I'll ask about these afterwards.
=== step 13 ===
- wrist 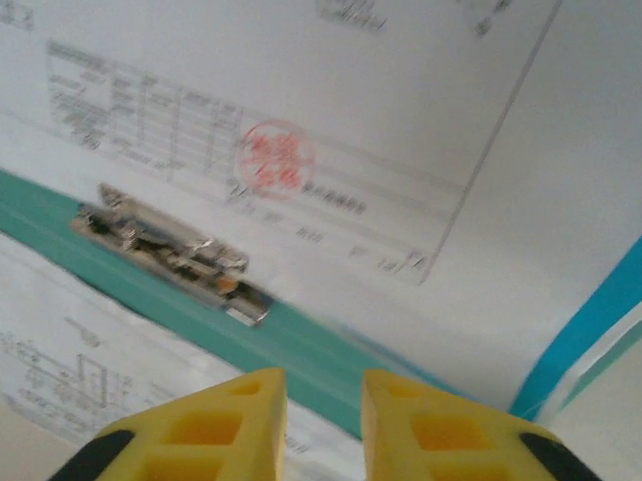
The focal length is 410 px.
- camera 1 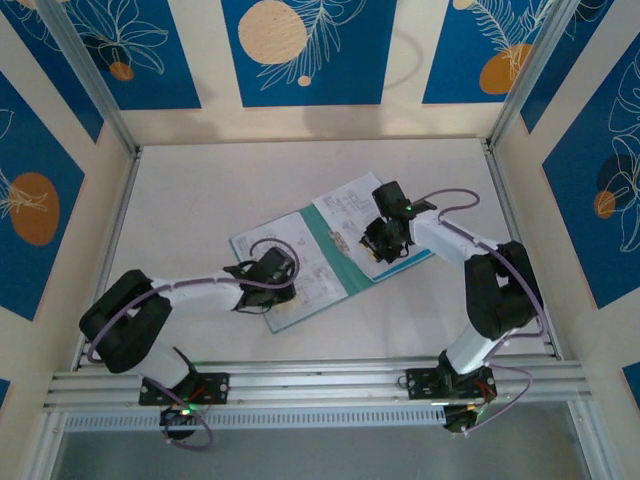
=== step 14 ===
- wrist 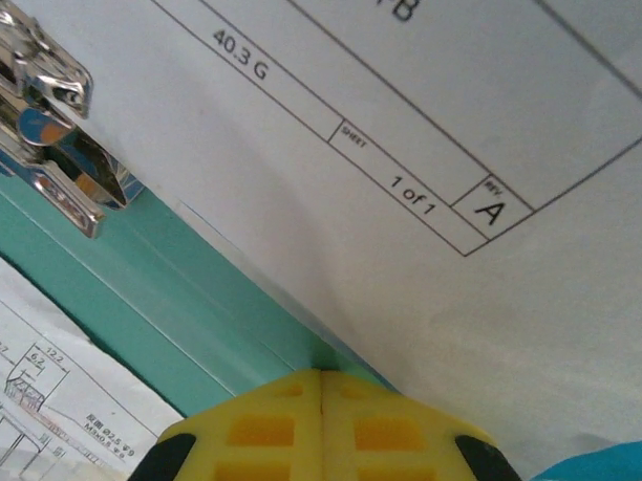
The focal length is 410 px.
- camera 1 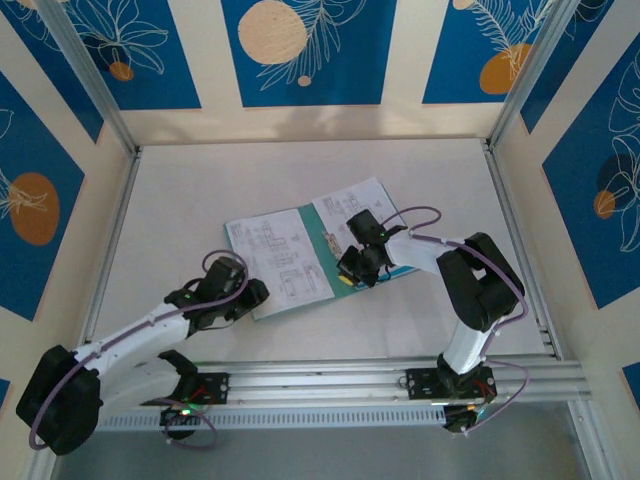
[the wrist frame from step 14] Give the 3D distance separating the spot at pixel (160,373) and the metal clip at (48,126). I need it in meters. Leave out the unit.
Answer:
0.066
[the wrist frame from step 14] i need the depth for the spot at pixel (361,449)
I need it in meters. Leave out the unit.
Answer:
0.067
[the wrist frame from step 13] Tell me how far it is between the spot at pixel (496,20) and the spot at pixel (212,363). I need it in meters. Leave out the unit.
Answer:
0.174
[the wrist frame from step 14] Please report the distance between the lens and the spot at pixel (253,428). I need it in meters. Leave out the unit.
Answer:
0.072
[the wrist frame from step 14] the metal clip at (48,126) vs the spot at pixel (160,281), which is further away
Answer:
spot at pixel (160,281)
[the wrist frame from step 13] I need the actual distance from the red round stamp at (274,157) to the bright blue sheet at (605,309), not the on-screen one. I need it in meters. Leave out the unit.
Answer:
0.103
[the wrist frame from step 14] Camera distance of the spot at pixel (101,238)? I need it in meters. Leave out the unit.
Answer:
0.089
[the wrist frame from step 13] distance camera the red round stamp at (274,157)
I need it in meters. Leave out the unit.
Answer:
0.128
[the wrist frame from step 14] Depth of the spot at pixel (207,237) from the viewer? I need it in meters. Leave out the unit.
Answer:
0.073
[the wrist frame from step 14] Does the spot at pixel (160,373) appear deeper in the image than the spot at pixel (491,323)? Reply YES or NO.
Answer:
YES
